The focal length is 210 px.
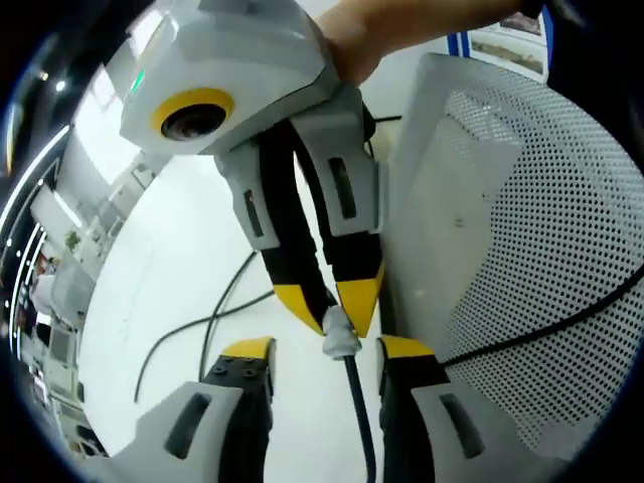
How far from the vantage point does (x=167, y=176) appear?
0.846 metres

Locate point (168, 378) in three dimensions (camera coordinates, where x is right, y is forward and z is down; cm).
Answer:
(-26.2, 22.8, 22.6)

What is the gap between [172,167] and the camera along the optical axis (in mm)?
921

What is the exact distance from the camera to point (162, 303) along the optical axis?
330 millimetres

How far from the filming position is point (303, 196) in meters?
0.380

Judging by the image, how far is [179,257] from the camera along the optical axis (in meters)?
0.394

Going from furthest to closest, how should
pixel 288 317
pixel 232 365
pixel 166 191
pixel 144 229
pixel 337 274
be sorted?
pixel 166 191 → pixel 144 229 → pixel 288 317 → pixel 337 274 → pixel 232 365

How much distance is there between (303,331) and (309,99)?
23.3 centimetres

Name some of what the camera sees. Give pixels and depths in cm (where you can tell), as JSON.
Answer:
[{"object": "gland", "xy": [338, 338], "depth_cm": 10.5}, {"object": "cable", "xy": [357, 401]}]

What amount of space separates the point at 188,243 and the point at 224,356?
1.411 feet

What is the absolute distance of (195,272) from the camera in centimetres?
34.9

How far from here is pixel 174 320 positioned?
297 millimetres

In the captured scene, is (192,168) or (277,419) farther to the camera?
(192,168)

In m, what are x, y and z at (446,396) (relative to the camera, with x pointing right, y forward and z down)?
(0.041, 0.049, 0.052)

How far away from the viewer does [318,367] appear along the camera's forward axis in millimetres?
206

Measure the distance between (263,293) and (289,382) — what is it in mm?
128

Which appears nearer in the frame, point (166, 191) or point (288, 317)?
point (288, 317)

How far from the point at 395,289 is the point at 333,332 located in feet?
0.505
